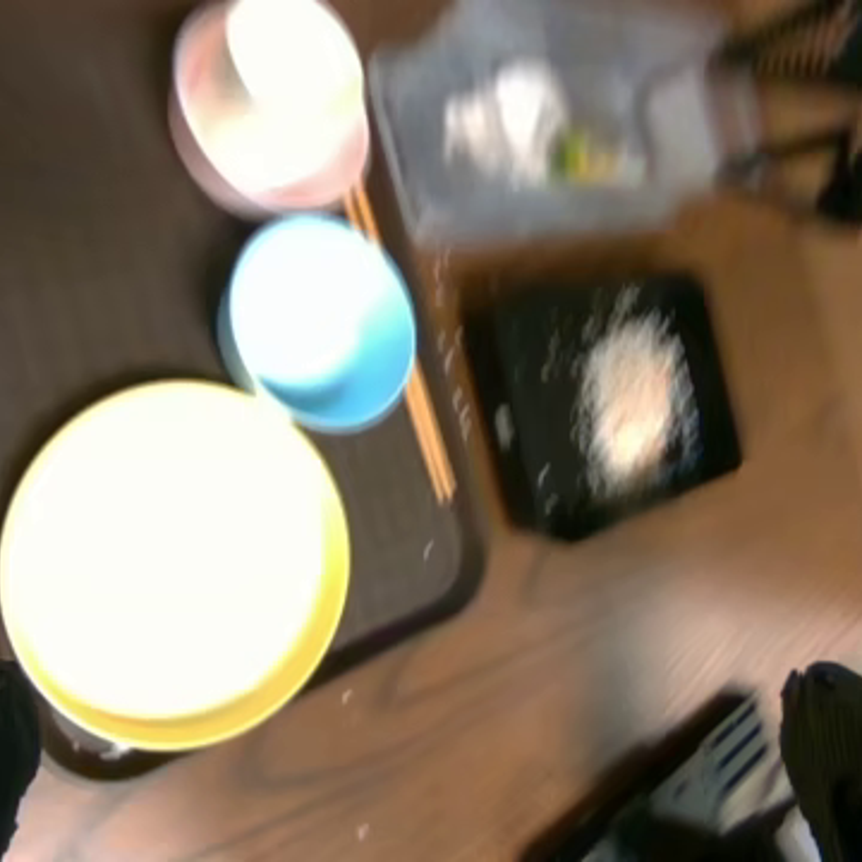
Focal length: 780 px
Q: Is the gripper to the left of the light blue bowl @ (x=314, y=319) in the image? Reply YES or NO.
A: NO.
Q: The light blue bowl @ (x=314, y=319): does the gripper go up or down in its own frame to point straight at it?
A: Down.
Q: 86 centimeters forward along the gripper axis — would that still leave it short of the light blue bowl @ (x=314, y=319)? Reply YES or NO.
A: NO.
